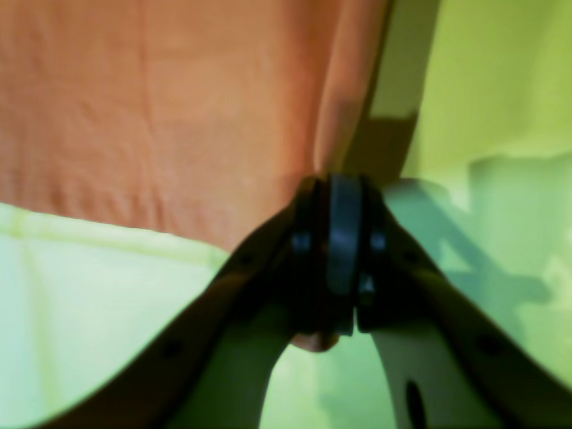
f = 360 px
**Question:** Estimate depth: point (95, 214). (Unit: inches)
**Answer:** 10.1 inches

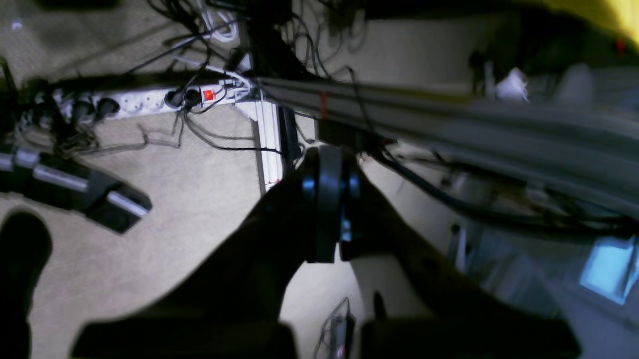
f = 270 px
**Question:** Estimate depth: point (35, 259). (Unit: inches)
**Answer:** 23.7 inches

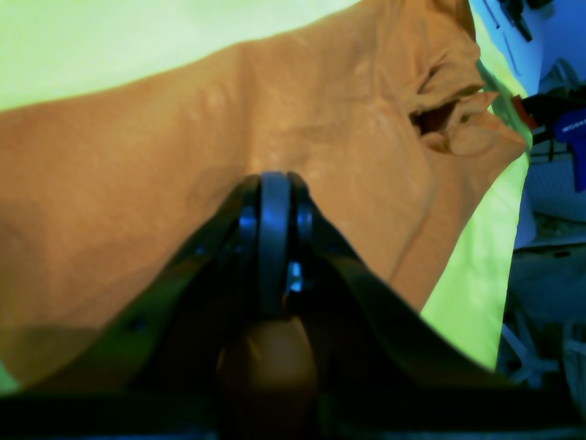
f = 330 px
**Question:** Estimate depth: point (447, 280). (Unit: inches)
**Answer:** 8.8 inches

